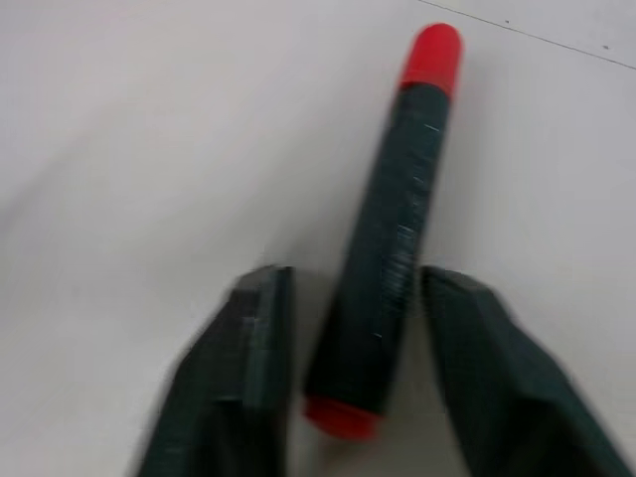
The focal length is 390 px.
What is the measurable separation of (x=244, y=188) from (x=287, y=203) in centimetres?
1.4

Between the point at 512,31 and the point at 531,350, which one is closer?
the point at 531,350

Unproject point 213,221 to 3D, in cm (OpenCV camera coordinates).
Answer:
(-2.8, -0.5, 11.3)

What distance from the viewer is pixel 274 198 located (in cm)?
11.7

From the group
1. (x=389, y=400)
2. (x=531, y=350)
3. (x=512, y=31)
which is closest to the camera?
(x=531, y=350)

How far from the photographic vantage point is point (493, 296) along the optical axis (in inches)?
2.96

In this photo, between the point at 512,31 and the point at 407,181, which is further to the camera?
the point at 512,31

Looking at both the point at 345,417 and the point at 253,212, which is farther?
the point at 253,212

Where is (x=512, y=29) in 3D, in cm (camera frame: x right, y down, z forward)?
(8.2, -8.5, 15.9)

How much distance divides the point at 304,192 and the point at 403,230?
1.50 inches

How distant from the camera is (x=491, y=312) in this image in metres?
0.071

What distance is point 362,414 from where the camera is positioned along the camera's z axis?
78 millimetres

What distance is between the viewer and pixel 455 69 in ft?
0.377

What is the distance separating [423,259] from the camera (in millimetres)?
110

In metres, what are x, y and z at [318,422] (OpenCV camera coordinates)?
(0.001, 0.038, 0.081)

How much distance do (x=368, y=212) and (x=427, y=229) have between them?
27 mm

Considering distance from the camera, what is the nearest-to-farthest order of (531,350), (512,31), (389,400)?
(531,350) → (389,400) → (512,31)

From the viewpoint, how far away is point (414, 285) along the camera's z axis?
0.300 feet

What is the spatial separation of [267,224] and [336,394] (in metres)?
0.053

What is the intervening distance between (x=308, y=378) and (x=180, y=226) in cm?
5.7

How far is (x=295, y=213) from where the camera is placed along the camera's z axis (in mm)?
115

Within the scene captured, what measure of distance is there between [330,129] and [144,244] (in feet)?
0.222

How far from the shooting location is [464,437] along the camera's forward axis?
7.1 cm
